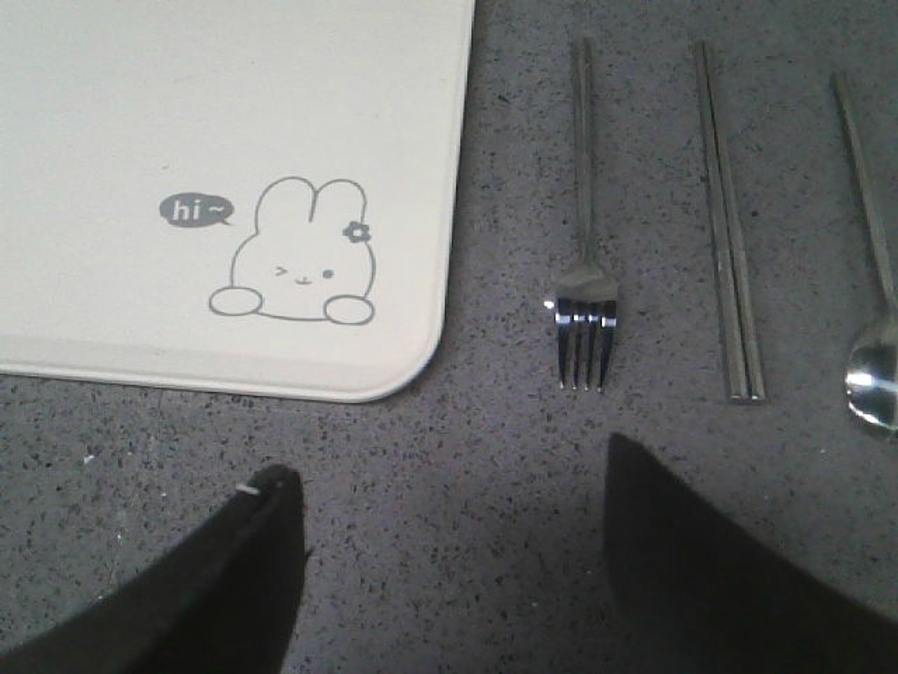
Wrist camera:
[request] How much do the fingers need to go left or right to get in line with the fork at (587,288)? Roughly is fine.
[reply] Right: 2 inches.
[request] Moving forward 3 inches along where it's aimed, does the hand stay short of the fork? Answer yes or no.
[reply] Yes.
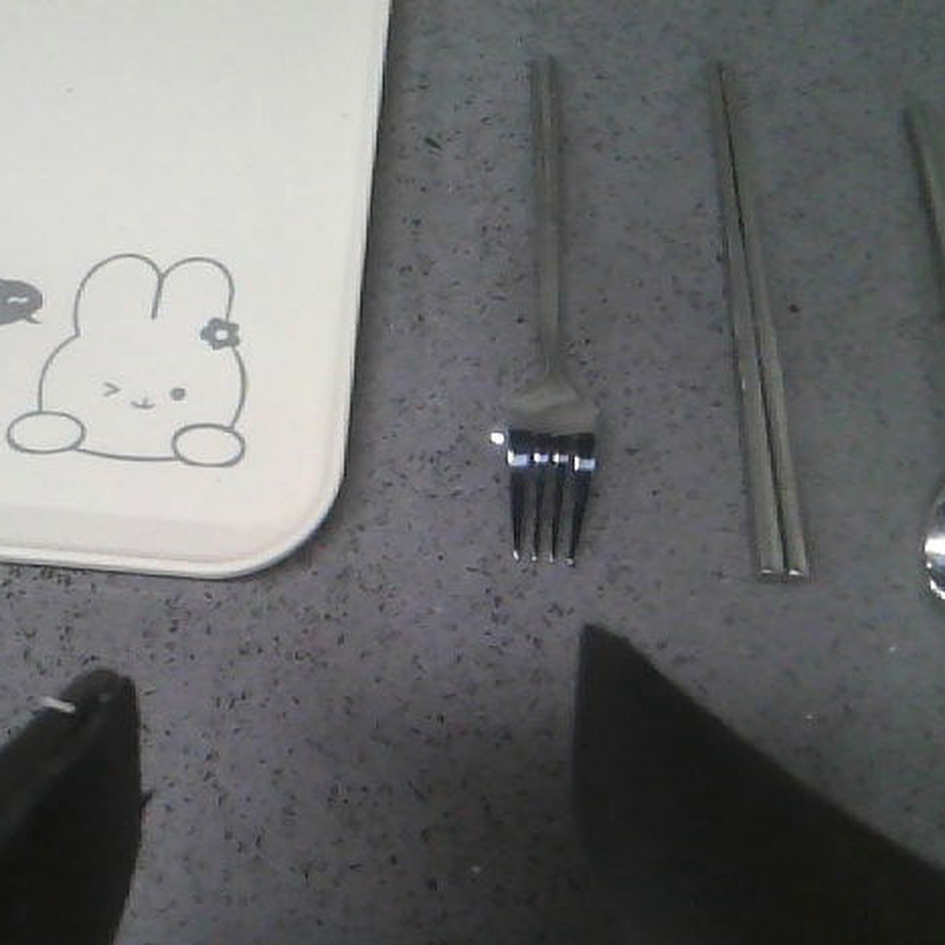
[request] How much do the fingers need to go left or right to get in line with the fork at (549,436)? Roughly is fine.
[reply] Right: 2 inches.
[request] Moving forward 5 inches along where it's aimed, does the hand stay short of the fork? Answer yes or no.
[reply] Yes.
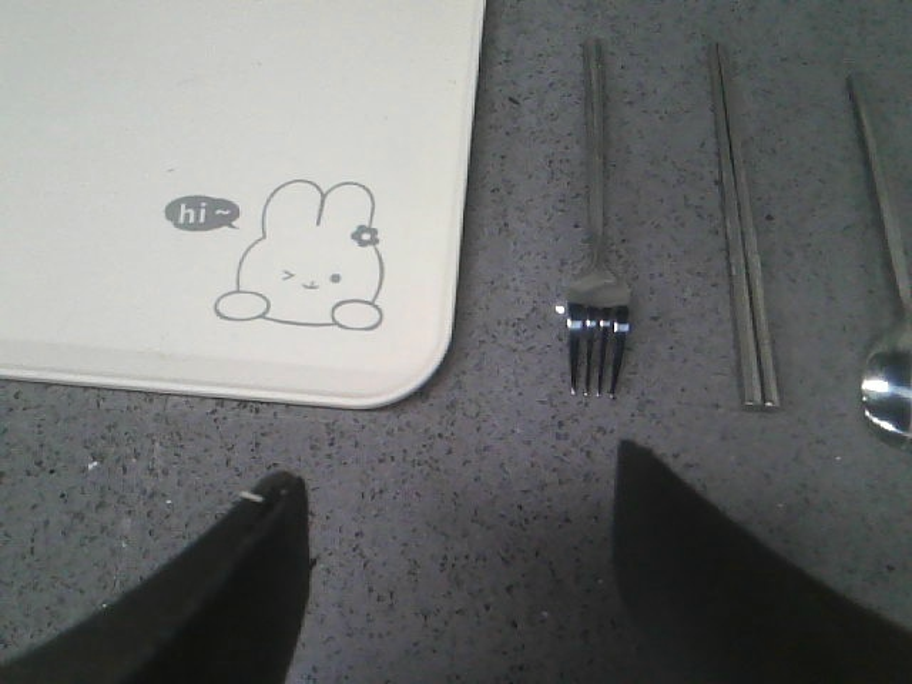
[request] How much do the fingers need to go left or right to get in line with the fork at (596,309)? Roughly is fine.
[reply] Right: 2 inches.
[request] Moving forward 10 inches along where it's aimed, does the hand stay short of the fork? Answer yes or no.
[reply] No.
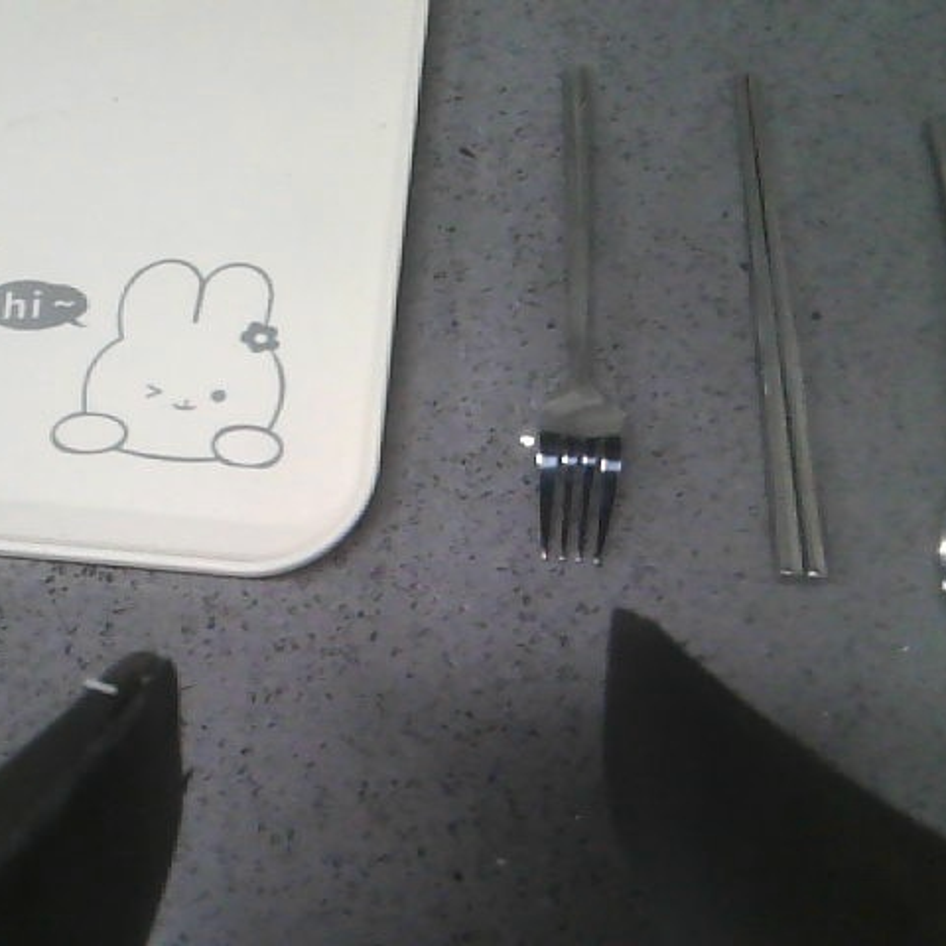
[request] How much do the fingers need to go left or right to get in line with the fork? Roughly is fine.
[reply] Right: 2 inches.
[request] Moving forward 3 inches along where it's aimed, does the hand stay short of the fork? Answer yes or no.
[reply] Yes.
